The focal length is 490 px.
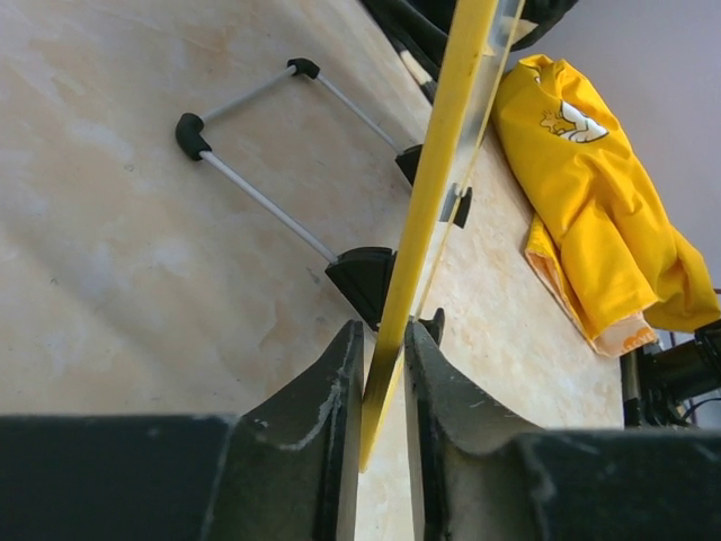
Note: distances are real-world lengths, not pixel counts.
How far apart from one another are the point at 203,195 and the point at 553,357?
32.8 centimetres

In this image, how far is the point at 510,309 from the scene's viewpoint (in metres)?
0.403

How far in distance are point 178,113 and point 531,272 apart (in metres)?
0.363

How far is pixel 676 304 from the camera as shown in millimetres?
581

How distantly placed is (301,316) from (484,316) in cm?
18.0

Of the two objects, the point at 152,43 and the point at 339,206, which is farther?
the point at 339,206

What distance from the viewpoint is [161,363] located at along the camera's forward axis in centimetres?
17.7

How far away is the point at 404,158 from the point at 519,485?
34.8 centimetres

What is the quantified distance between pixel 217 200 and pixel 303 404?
16.8cm

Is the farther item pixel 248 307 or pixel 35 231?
pixel 248 307

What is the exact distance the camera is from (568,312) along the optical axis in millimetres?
491

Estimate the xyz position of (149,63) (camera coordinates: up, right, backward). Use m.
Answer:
(0.103, -0.105, -0.246)

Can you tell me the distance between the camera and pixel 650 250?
0.551m

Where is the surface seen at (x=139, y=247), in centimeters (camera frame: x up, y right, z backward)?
(0.9, -8.6, -19.3)

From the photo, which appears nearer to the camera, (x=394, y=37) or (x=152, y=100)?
(x=152, y=100)

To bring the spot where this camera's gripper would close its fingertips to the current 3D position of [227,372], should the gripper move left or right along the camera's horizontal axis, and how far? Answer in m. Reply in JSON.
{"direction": "left", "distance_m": 0.059}

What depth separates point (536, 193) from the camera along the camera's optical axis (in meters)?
0.554

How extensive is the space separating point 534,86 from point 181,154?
0.457 metres

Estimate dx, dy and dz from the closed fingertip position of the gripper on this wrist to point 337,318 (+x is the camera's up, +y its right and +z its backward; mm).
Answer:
(-5, -19, -104)

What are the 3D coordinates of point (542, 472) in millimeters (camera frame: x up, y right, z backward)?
(-15, 13, -35)

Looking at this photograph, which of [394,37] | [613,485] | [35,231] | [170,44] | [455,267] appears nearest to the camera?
[613,485]

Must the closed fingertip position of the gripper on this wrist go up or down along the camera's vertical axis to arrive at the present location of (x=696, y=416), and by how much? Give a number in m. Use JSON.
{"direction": "down", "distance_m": 0.153}

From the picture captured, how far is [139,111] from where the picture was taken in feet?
0.742

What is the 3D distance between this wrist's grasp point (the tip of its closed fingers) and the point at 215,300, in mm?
89

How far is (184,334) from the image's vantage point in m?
0.189

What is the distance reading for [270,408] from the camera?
0.087 metres

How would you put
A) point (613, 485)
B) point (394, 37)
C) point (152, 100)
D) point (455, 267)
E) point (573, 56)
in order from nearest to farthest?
point (613, 485) < point (152, 100) < point (455, 267) < point (394, 37) < point (573, 56)
